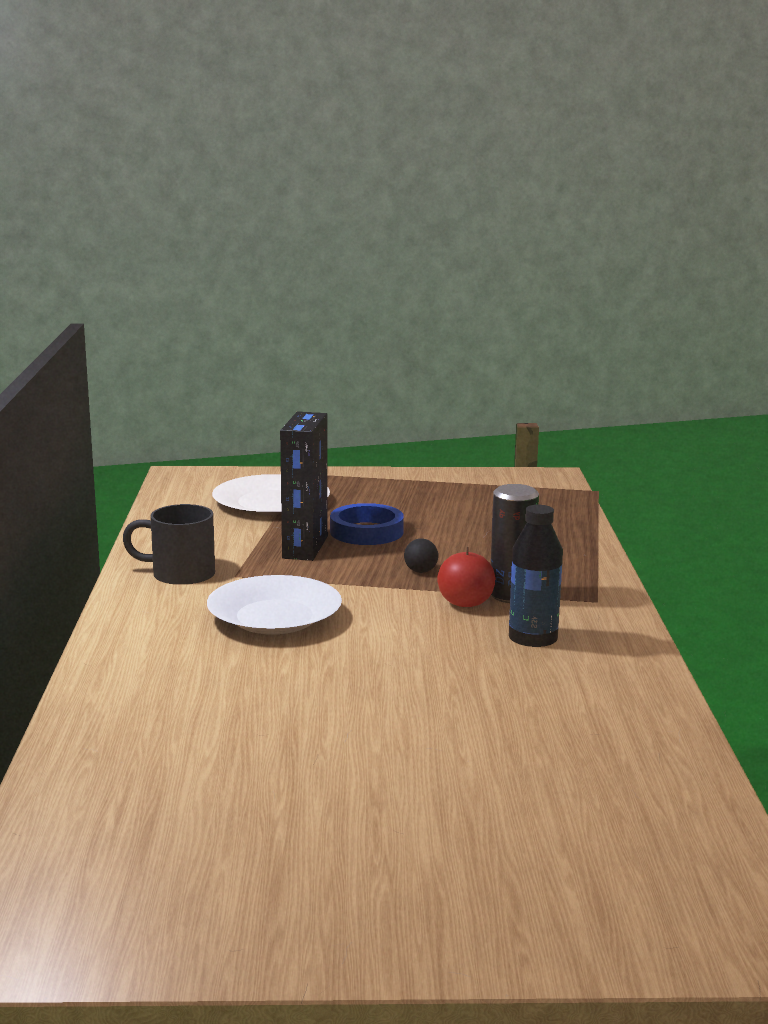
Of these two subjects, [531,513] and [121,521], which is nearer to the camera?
[531,513]

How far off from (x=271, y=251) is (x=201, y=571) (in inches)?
126.54

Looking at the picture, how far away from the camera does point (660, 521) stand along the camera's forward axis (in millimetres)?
4243

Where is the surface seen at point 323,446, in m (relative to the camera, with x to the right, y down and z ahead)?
(-0.078, -0.084, 1.701)

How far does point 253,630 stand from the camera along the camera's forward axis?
147.0 cm

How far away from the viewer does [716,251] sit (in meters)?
5.188

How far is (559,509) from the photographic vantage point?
74.17 inches

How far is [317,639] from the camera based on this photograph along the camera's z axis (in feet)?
4.804

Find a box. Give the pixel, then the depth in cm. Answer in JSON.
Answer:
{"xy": [304, 485], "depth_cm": 165.3}

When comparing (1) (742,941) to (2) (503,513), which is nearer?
(1) (742,941)

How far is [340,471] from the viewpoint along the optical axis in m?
2.041

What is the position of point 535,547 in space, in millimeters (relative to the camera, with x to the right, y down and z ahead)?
(162, 38, 1419)

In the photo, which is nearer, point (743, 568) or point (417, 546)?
point (417, 546)

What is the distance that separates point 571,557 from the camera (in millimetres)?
1707

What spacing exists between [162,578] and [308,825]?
0.569m

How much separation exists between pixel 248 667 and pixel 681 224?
4128 millimetres

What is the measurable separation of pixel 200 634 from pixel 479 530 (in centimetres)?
47.9

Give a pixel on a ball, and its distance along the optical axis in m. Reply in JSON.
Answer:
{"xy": [421, 555], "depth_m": 1.627}

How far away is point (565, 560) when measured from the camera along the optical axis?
5.568 feet
